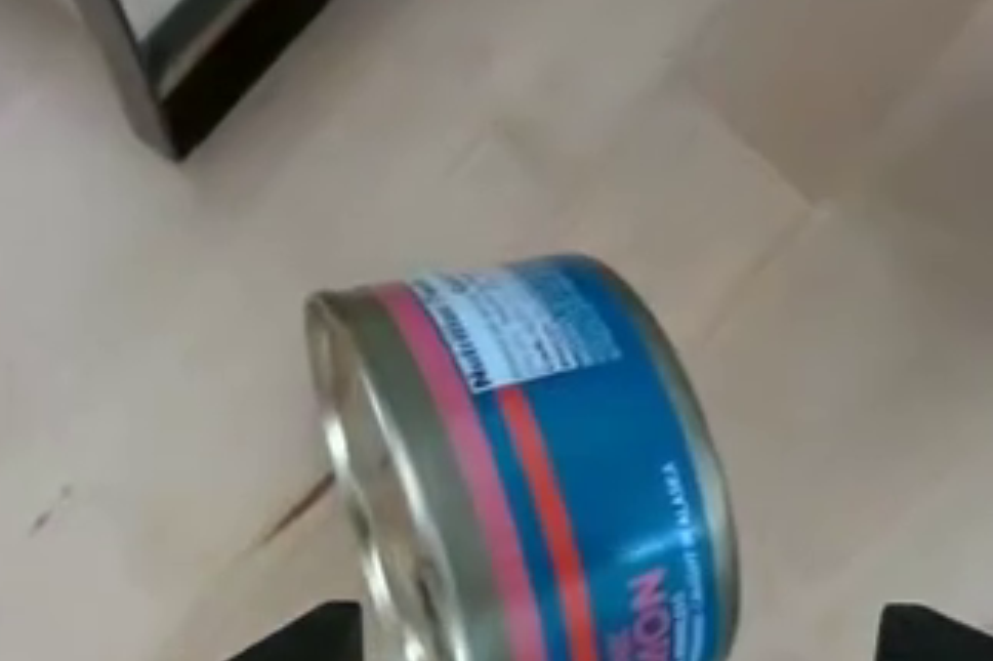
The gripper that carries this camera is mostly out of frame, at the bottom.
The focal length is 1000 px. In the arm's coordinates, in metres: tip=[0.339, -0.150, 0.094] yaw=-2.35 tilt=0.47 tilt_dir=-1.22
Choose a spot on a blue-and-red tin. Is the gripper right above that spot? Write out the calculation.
Blue-and-red tin: at (536, 514)
Going straight down, the gripper lands at: (546, 632)
Gap right in the image ≈ -0.001 m
Gap up in the image ≈ 0.016 m
Image right, in the arm's axes = (cos(yaw), sin(yaw)) = (cos(-2.35), sin(-2.35)) = (-0.703, -0.711)
Image up, in the arm's axes = (-sin(yaw), cos(yaw)) = (0.711, -0.703)
Move = gap right × image right + gap up × image up = -0.001 × (-0.703, -0.711) + 0.016 × (0.711, -0.703) = (0.012, -0.011) m
Target = tip + move = (0.339, -0.150) + (0.012, -0.011) = (0.351, -0.161) m
Length of the move = √(0.012² + (-0.011)²) = 0.016 m
Lined up (within 0.02 m)? 0.016 < 0.02, so yes
